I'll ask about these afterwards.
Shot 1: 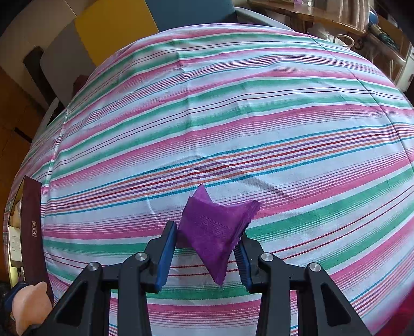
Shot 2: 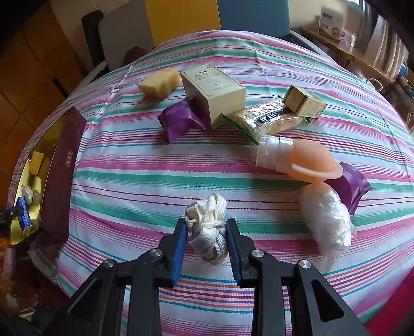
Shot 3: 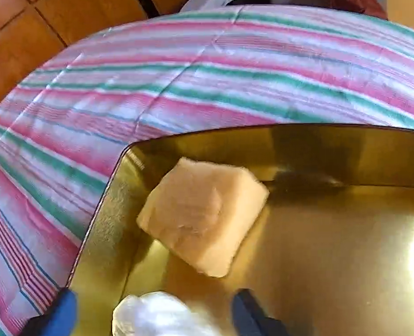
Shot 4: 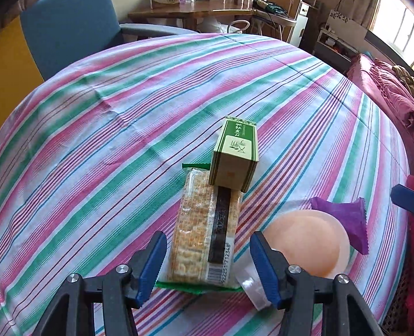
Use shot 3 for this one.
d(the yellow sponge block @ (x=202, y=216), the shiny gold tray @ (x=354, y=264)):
0.10 meters
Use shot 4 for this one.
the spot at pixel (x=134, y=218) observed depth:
0.14 meters
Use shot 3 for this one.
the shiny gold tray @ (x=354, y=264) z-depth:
0.14 meters
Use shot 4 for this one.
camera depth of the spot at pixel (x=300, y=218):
0.12 meters
